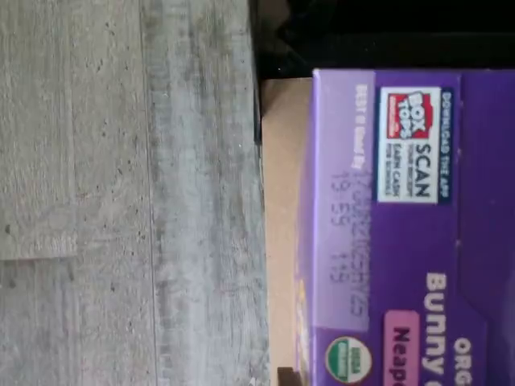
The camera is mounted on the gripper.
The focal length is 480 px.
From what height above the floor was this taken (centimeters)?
38.0 cm

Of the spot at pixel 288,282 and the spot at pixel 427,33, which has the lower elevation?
the spot at pixel 288,282

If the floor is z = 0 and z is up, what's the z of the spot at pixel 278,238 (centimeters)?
7.2 cm

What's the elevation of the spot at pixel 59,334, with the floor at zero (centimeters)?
0.0 cm

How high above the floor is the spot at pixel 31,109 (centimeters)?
0.0 cm

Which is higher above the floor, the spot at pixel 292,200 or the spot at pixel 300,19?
the spot at pixel 300,19

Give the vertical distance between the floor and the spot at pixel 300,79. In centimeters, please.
7.5 cm

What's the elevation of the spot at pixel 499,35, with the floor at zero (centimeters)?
13.3 cm

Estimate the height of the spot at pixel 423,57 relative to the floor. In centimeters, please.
12.8 cm

